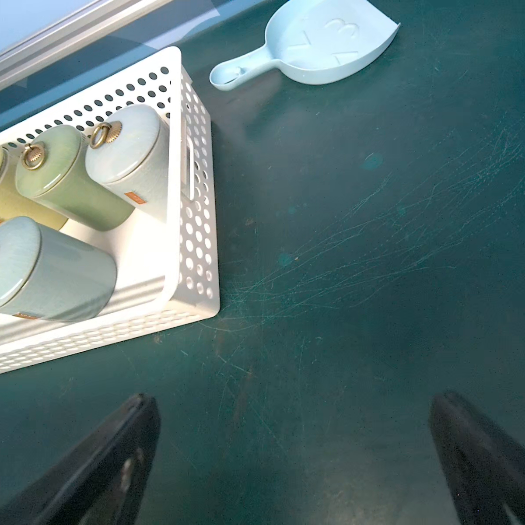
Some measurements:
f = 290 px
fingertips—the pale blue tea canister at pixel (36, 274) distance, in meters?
About 0.28 m straight-line.
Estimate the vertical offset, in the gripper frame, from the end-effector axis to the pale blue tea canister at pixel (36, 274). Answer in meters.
You'd move 0.04 m down.
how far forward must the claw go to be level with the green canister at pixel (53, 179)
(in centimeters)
Approx. 22 cm.
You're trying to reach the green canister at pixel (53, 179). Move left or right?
The answer is left.
